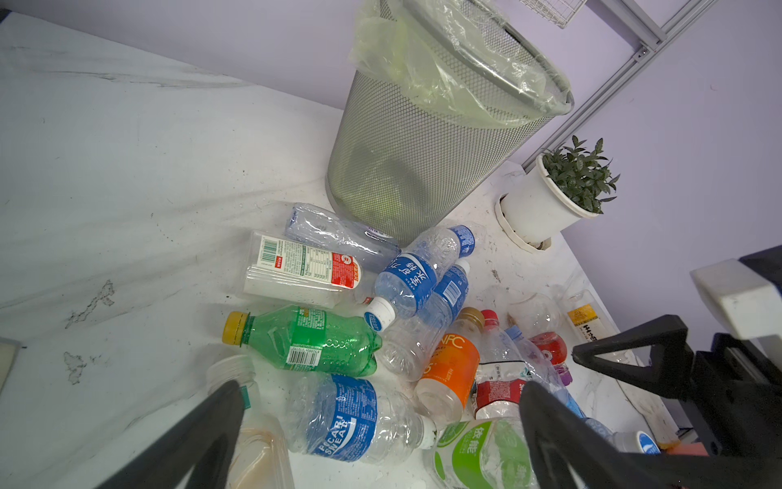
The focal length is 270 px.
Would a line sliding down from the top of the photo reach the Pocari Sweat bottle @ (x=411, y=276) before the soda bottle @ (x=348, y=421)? yes
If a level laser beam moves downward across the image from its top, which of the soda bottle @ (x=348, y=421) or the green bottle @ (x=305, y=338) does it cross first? the green bottle
